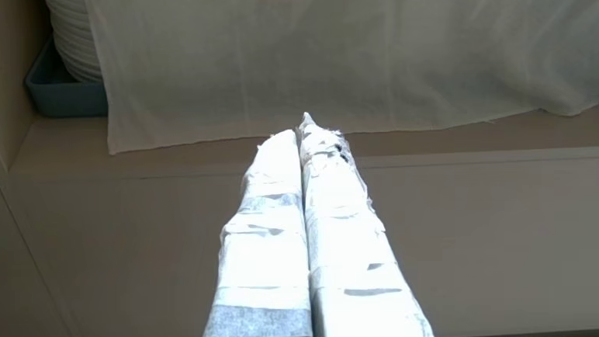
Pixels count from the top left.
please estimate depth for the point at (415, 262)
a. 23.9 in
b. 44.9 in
a. 23.9 in
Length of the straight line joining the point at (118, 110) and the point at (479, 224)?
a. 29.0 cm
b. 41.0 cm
b. 41.0 cm
